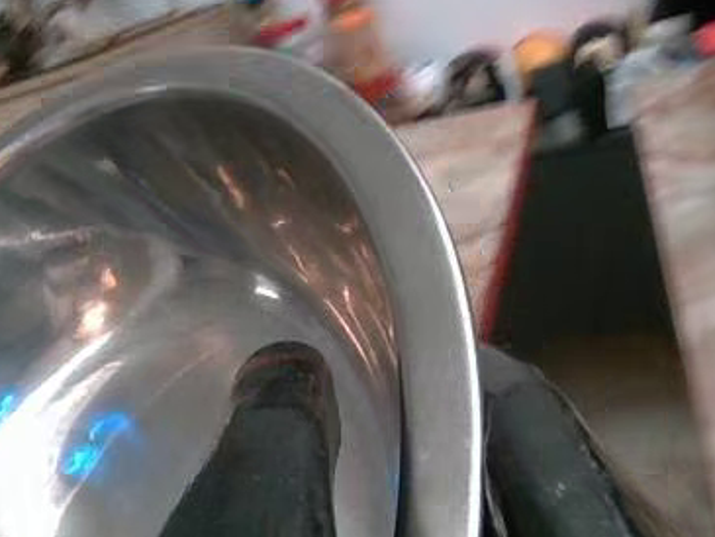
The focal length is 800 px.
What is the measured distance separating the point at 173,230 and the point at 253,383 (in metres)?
0.08

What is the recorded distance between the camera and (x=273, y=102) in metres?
0.12

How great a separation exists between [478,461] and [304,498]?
0.050ft

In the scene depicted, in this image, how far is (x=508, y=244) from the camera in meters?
0.58

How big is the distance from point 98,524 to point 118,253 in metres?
0.06

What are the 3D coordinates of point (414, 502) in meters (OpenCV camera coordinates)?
(0.005, 0.020, 0.067)

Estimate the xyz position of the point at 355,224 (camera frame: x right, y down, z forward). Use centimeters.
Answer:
(-0.1, -0.5, 10.2)

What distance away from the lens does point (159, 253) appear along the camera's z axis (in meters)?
0.16

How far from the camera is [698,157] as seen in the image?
63.0 cm

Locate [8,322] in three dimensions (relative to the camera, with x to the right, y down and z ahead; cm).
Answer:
(-7.9, 1.2, 17.1)

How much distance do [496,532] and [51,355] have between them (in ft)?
0.44

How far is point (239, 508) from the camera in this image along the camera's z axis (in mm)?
64

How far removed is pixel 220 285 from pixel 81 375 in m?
0.04

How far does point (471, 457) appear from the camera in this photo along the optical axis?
0.07 metres

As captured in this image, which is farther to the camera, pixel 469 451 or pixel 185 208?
pixel 185 208

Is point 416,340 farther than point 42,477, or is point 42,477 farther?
point 42,477

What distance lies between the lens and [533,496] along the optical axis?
0.07 metres

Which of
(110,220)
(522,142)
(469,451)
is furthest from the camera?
(522,142)

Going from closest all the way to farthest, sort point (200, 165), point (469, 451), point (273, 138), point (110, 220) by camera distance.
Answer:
1. point (469, 451)
2. point (273, 138)
3. point (200, 165)
4. point (110, 220)

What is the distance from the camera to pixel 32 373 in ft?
0.57

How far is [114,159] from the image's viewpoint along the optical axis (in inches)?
5.98

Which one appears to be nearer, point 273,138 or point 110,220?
point 273,138

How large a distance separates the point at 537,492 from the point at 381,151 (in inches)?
1.89
